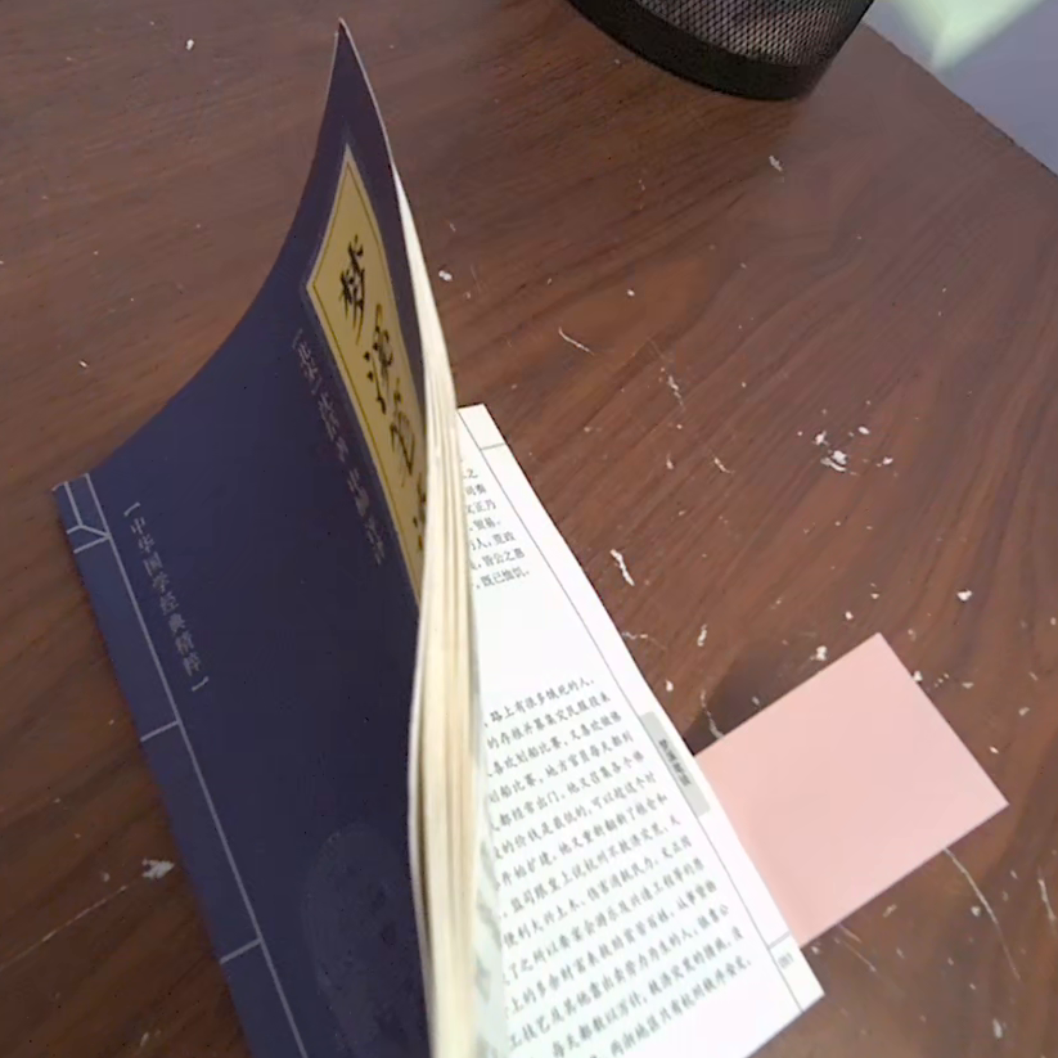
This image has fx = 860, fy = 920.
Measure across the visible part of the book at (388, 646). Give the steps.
Physical size ≈ 12.7 cm
Edge pixels: (151, 764), (571, 556)
Size in pixels = √((571 − 151)² + (764 − 556)²) = 469 px
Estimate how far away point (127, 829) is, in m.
0.183
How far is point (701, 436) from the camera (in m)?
0.299
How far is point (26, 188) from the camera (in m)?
0.258
